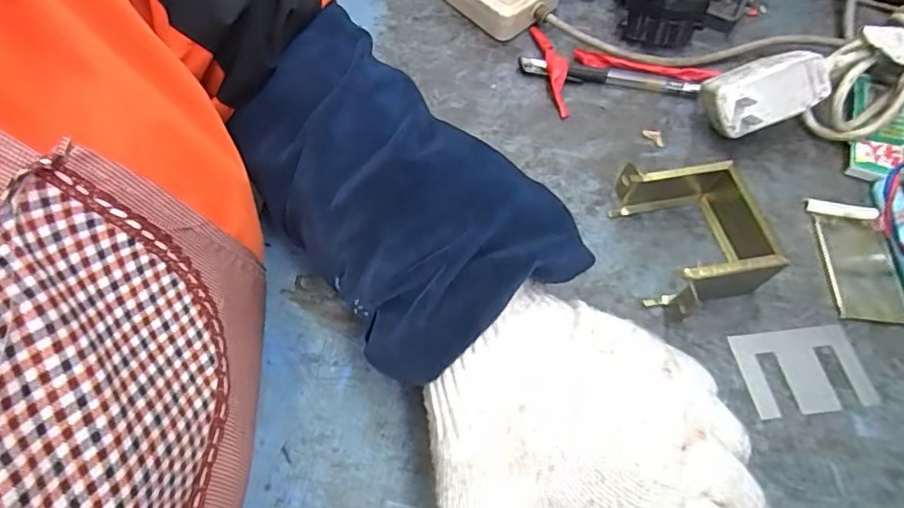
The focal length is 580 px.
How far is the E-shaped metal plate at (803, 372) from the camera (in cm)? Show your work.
Edges: (727, 338), (878, 402)
Actual size ≈ 8.9 cm
Apparent size = √((878 - 727)² + (402 - 338)²) = 164 px
Depth = focal length × actual size / apparent size = 580 × 8.9 / 164 = 31.5 cm
